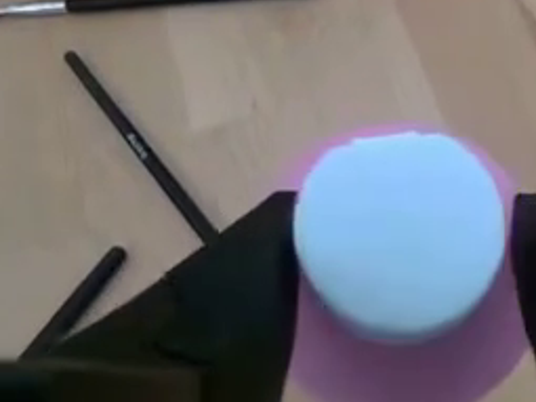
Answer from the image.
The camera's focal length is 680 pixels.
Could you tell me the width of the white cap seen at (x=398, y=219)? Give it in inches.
~1.1 in
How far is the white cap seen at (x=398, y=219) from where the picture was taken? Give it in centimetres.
~9.2 cm
